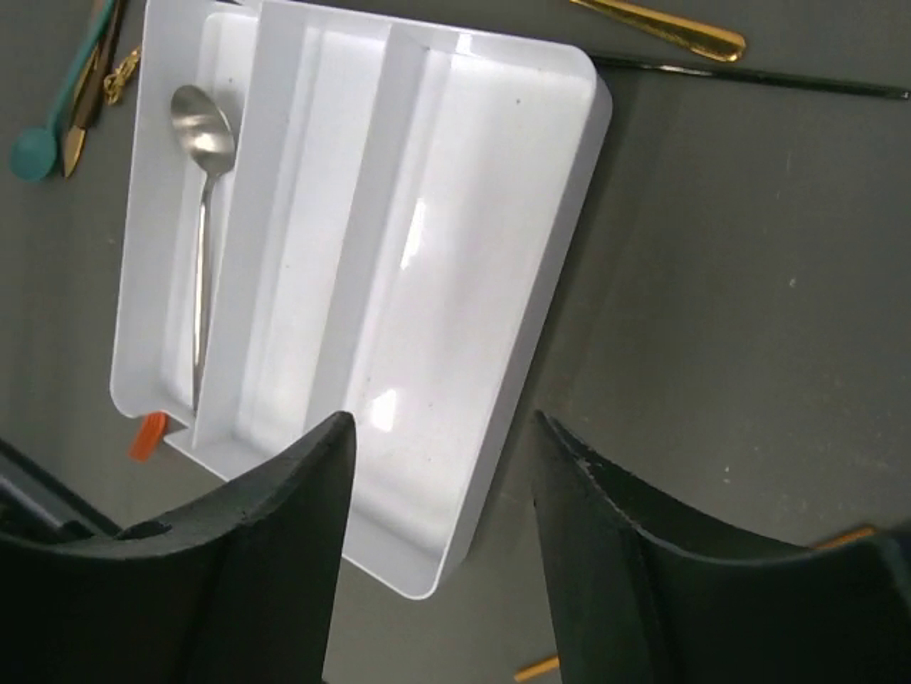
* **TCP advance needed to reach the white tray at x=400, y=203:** 0.171m.
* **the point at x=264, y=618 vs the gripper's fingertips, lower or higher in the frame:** Lower.
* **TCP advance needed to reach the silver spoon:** 0.226m.
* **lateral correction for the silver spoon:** Left 0.144m.
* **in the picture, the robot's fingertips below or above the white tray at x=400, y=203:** Below.
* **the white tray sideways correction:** Left 0.025m.
